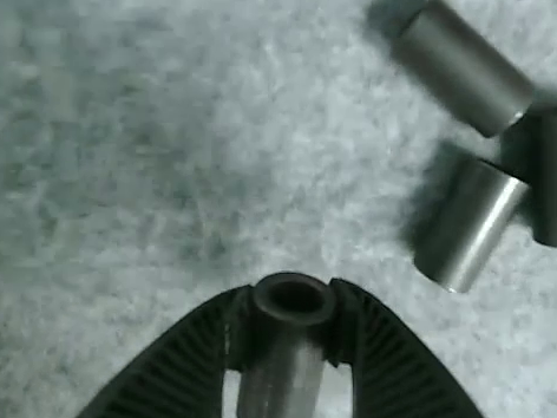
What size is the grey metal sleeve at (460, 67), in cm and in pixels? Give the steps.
Actual size ≈ 3.5 cm
Edges: (409, 22), (517, 119)
Size in pixels = √((517 − 409)² + (119 − 22)²) = 145 px
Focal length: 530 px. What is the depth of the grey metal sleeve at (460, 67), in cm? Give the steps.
Depth = focal length × actual size ÷ size in pixels = 530 × 3.5 ÷ 145 = 12.8 cm
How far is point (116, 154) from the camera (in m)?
0.15
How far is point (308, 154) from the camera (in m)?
0.15
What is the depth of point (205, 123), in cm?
14.9
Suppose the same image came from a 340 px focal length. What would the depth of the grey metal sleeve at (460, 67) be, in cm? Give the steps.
Depth = focal length × actual size ÷ size in pixels = 340 × 3.5 ÷ 145 = 8.2 cm
